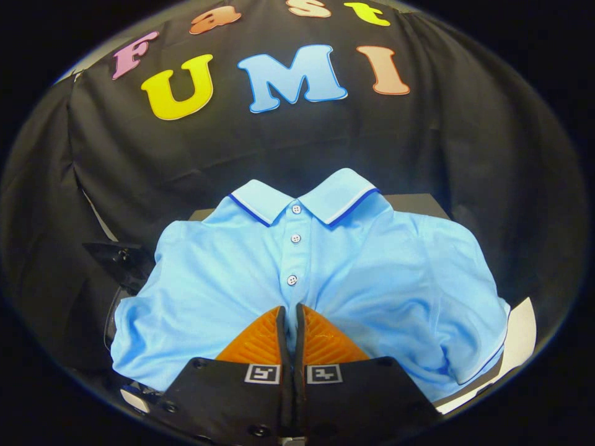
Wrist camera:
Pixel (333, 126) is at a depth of 657 millimetres.
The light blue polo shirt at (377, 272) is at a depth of 151 millimetres.
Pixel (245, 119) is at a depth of 642 millimetres.
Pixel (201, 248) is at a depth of 205 millimetres.
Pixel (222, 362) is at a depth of 63 millimetres.
